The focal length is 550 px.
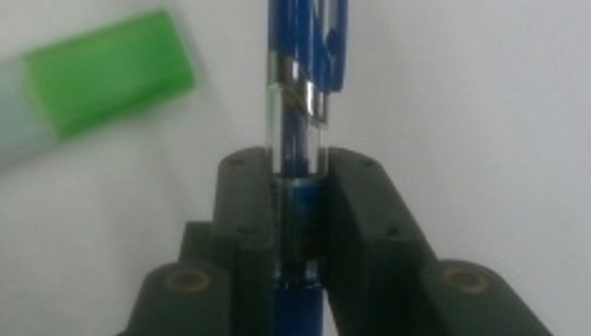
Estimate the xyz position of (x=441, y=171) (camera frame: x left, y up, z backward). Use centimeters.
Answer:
(-4.9, -0.1, -19.1)

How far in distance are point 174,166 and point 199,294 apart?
9.5 cm

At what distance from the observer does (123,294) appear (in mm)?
149

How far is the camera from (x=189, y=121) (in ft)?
0.516

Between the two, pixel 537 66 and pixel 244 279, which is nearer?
pixel 244 279

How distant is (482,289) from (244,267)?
0.097 ft

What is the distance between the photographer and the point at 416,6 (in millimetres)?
190

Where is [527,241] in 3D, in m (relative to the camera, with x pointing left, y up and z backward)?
(-0.083, -0.027, -0.205)

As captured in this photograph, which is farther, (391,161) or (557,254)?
(557,254)

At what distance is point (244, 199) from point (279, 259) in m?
0.013

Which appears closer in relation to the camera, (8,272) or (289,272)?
(289,272)

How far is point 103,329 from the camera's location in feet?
0.480

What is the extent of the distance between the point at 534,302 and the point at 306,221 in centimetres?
14.8

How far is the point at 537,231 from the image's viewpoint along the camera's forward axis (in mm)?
207

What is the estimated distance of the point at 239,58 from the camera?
0.538ft

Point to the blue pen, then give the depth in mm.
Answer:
[306,6], 82 mm

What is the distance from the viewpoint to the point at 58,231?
0.142 m

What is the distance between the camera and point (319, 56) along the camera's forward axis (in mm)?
84
